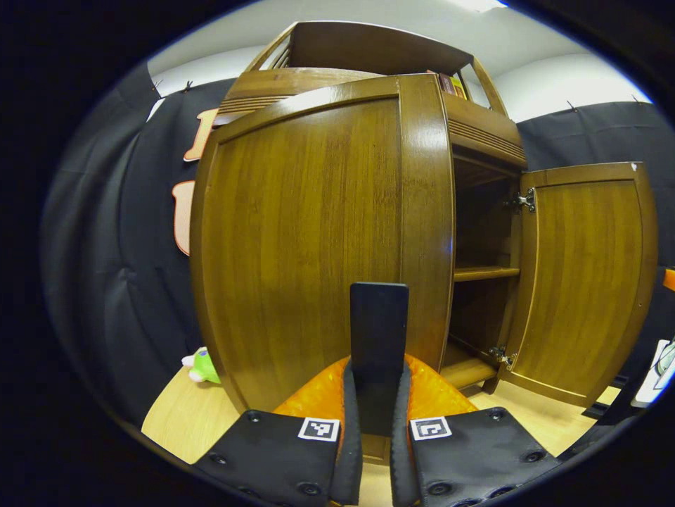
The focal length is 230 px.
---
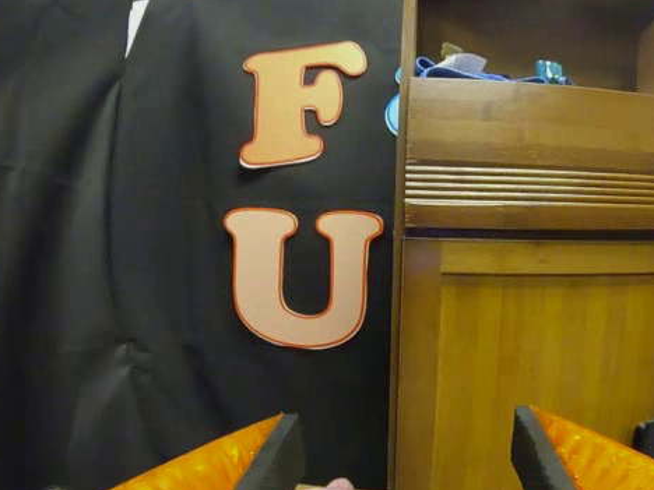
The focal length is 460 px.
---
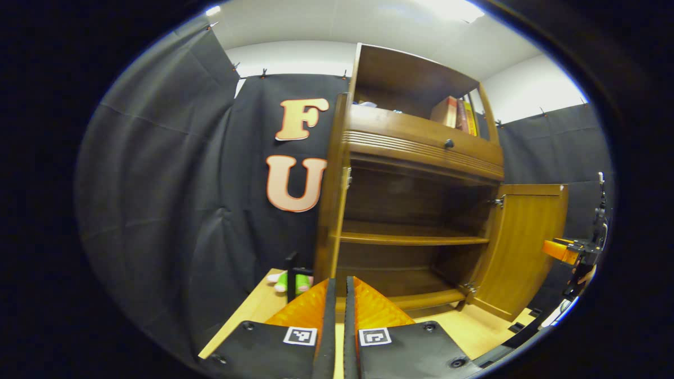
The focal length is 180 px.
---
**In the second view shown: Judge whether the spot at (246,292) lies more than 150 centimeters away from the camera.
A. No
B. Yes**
A

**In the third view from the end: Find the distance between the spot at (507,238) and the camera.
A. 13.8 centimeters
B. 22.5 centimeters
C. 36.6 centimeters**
C

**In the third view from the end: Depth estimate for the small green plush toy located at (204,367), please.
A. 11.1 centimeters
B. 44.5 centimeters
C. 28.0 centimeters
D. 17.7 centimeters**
B

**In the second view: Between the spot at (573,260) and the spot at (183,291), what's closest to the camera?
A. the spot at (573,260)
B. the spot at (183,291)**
A

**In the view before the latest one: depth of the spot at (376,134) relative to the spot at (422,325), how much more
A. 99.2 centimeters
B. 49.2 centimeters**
B

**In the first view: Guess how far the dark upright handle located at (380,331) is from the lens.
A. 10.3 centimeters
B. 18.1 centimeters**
A

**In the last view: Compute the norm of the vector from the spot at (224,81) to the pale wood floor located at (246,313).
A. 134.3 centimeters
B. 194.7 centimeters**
A

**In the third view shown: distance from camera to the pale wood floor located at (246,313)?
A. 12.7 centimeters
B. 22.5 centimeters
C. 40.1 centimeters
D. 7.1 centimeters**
C

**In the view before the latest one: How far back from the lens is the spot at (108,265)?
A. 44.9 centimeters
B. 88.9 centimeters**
B

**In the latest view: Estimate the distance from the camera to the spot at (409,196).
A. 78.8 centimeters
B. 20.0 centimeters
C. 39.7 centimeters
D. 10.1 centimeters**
A

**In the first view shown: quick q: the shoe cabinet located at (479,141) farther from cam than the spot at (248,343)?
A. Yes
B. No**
A

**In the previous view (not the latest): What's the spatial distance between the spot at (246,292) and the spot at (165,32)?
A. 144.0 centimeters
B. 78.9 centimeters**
B

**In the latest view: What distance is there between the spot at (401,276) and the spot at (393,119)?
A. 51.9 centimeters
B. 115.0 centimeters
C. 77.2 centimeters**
C

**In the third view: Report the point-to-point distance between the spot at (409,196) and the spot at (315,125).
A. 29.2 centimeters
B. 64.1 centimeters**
B

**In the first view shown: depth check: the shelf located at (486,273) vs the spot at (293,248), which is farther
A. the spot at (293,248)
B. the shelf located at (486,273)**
B

